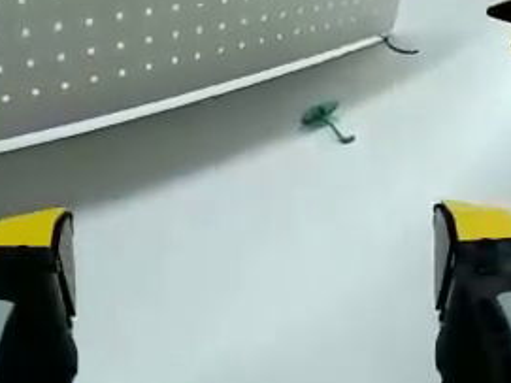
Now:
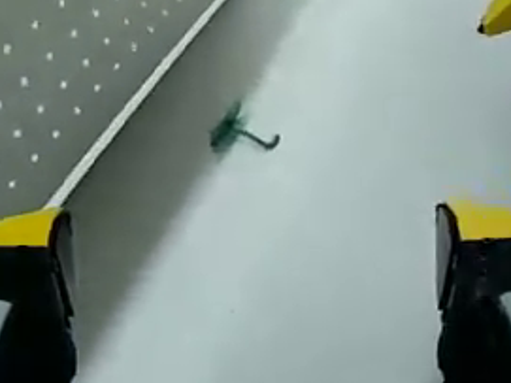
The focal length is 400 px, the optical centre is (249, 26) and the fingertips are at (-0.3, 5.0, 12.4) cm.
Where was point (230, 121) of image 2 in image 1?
[324, 112]
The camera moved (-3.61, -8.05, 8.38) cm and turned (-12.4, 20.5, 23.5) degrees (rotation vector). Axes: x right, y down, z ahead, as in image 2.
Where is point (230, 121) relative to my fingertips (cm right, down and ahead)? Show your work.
In image 1: (324, 112)
Lens distortion: small
Corrected for the turn = (324, 112) rotated by (12.4, -20.5, -23.5) degrees = (193, 18)
Parallax in y = 18 - 121 = -103 px
Pixels from centre = 18 - 26 = -8 px
Depth = (focal length * move down - pixels from centre * move ahead) / parallax = (400 * (-8.05) - (-8) * 8.38) / (-103) = (-3220 - (-67.04)) / (-103) = -3152.96 / (-103) = 30.6 cm
Right of the camera = (x - centre x) * depth / focal length = (230 - 249) * 30.6 / 400 = -1.5 cm
Down from the camera = (y - centre y) * depth / focal length = (121 - 26) * 30.6 / 400 = 7.3 cm
From the fingertips = (right, down, depth) - fingertips = (-1.5, 7.3, 30.6) - (-0.3, 5.0, 12.4) = (-1.2, 2.3, 18.2) cm
Between the fingers? no
